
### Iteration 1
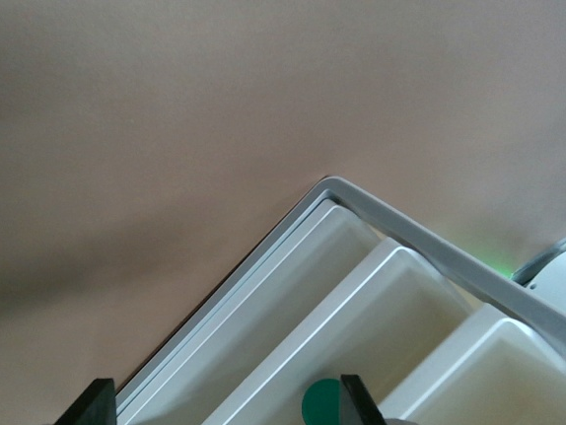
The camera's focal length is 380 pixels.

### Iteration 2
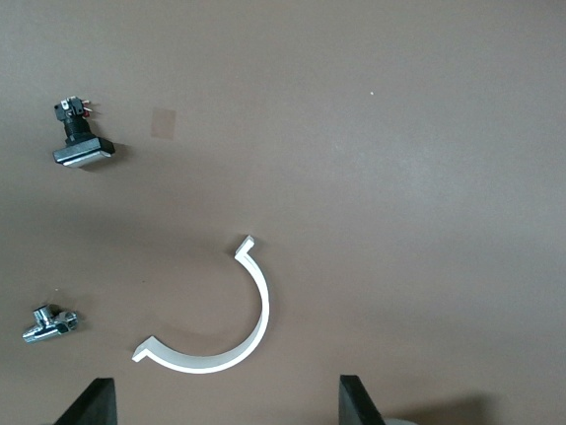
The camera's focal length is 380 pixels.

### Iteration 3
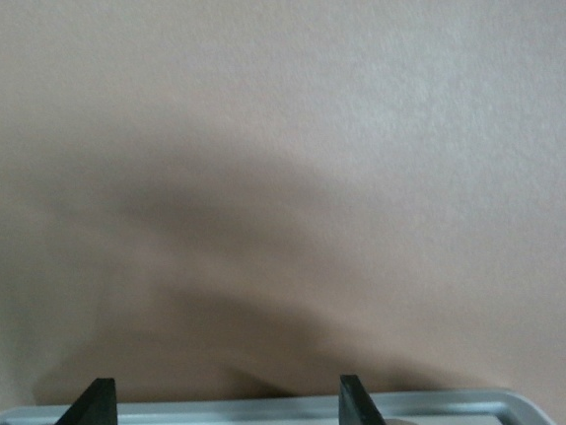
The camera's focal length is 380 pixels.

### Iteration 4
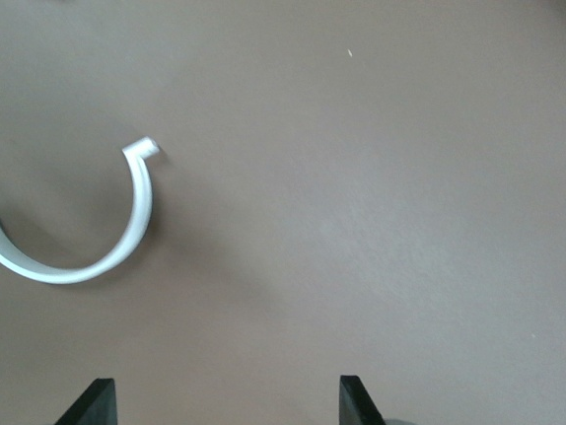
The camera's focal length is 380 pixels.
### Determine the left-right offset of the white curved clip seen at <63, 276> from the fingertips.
6.4 inches left.

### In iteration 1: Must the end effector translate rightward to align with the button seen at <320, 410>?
Yes.

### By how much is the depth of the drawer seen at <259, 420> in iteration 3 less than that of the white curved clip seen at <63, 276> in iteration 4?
6.2 inches.

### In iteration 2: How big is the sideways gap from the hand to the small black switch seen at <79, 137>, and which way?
6.4 inches left.

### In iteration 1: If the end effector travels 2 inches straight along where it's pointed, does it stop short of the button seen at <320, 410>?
Yes.

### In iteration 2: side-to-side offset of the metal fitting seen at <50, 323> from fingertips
8.6 inches left.

